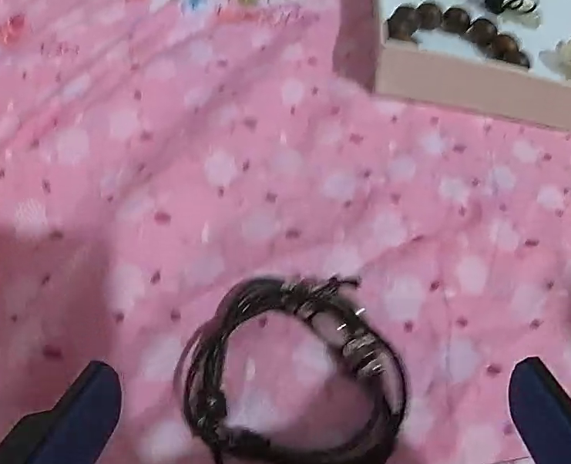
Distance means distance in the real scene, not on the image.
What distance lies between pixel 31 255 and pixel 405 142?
0.177 meters

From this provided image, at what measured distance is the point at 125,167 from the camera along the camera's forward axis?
0.657 feet

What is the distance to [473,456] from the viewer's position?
0.137 m

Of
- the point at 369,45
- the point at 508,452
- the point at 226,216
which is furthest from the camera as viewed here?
the point at 369,45

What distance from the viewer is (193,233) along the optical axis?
0.607 ft

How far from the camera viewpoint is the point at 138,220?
0.183 metres

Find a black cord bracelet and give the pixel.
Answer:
(304,381)

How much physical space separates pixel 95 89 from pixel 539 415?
0.233 metres

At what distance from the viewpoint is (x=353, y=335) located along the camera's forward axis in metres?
0.163

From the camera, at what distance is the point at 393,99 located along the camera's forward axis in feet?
0.805

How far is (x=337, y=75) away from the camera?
253 mm

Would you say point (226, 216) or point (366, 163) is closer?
point (226, 216)

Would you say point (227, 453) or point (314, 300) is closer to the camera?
point (227, 453)

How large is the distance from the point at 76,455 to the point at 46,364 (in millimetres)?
76

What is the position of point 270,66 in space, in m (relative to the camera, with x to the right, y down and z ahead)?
(-0.009, -0.091, 0.251)

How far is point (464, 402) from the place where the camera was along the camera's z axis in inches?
5.86

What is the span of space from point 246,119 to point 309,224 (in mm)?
66

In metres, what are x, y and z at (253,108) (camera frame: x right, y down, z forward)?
(-0.016, -0.061, 0.230)
